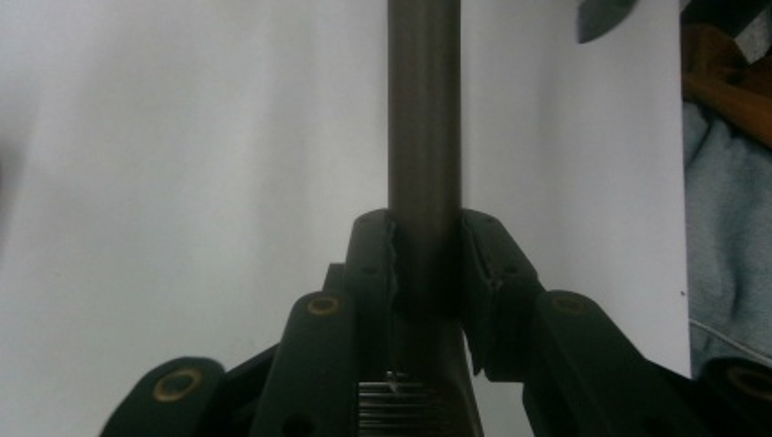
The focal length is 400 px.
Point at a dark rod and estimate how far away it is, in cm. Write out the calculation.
Position in the image: (425, 20)
Opposite edges: (388, 159), (459, 159)
Apparent span = 459 − 388 = 71 px
Actual span ≈ 1.5 cm
Depth = focal length × actual span / apparent span = 400 × 1.5 / 71 = 8.5 cm
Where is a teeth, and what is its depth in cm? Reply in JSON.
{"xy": [401, 408], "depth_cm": 8.0}
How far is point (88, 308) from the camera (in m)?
0.161
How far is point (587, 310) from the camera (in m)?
0.067
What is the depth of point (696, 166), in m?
0.275
